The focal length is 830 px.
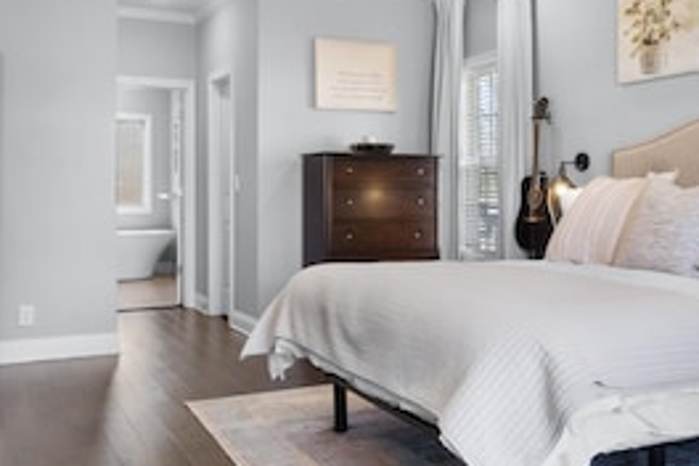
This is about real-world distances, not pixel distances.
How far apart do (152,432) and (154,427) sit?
0.08 meters

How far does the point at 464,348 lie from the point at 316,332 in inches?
44.1

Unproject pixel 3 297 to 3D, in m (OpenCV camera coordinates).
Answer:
(-2.07, 0.38, 5.36)

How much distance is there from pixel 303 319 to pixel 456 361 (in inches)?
48.3

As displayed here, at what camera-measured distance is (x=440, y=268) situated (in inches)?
141

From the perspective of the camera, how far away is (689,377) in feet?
8.22

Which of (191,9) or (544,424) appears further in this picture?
(191,9)

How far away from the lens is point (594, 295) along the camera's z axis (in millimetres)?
2758

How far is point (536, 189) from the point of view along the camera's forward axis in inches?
202

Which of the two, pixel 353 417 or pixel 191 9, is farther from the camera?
pixel 191 9

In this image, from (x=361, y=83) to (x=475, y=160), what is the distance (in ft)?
3.36

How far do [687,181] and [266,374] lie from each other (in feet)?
8.31

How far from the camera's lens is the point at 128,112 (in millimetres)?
10460

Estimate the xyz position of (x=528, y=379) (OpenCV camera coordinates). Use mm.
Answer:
(510, 411, 2329)

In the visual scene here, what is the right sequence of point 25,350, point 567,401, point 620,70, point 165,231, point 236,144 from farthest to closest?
point 165,231 → point 236,144 → point 25,350 → point 620,70 → point 567,401

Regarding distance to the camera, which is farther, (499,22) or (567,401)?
(499,22)

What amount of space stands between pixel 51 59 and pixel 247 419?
2806 millimetres

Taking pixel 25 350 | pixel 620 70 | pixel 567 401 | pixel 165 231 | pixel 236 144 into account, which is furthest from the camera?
pixel 165 231

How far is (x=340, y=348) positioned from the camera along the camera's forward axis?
3266 mm

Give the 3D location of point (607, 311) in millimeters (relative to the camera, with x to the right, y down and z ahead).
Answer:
(808, 241, 2526)

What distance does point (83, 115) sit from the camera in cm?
547

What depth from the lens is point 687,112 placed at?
13.5 ft

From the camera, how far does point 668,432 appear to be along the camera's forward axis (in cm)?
255
